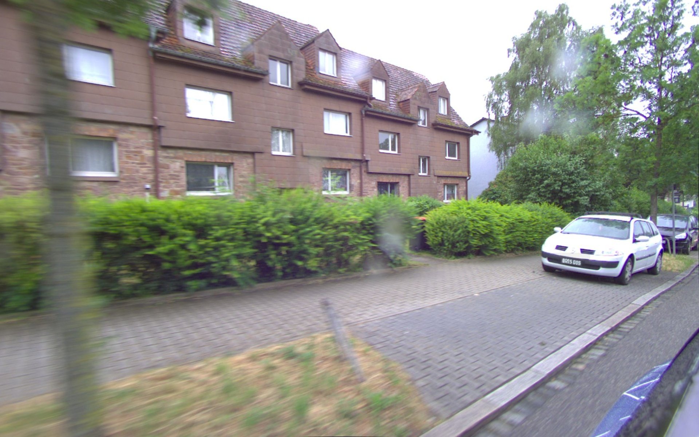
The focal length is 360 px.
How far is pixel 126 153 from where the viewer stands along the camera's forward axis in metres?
11.5

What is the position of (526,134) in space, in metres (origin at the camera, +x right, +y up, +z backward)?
(13.58, 5.74, -26.94)

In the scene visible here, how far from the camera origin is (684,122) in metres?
10.6

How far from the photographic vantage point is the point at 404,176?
20.3 metres

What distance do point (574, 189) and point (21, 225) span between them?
63.8ft

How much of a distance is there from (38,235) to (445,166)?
21046 millimetres

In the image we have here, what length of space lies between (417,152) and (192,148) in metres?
12.5

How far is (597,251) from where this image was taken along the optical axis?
791cm

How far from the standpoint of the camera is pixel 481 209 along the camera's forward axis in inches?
409

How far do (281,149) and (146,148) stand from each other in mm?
5133

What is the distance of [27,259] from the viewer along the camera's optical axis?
13.8 ft

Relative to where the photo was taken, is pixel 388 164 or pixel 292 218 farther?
pixel 388 164

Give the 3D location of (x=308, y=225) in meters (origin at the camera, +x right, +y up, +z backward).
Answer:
(-0.66, -0.19, -6.54)

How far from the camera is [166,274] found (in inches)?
211

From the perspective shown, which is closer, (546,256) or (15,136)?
(546,256)

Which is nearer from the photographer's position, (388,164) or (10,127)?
(10,127)

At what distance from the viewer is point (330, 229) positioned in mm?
6937

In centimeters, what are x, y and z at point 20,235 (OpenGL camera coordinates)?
(-371, -23, -413)

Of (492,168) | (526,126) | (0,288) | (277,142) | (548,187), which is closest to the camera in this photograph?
(0,288)

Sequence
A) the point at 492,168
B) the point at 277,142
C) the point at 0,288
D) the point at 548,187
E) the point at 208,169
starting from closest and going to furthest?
the point at 0,288, the point at 208,169, the point at 277,142, the point at 548,187, the point at 492,168

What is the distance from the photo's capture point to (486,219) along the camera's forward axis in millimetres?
10009

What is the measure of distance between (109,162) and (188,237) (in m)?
8.58

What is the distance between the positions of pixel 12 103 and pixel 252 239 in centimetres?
884
